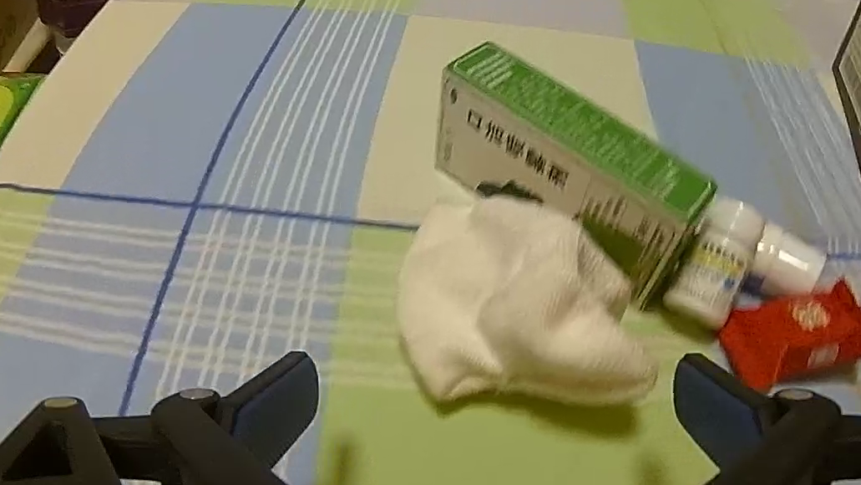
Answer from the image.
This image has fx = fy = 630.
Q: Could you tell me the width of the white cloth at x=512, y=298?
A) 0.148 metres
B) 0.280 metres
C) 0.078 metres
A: C
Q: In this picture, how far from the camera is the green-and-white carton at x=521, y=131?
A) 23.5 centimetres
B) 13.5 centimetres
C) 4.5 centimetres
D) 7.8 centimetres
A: A
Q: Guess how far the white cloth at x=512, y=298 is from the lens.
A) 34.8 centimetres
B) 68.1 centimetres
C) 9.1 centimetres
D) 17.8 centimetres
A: D
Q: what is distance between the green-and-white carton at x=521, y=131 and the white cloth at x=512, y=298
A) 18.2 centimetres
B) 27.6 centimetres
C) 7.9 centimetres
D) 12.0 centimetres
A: C
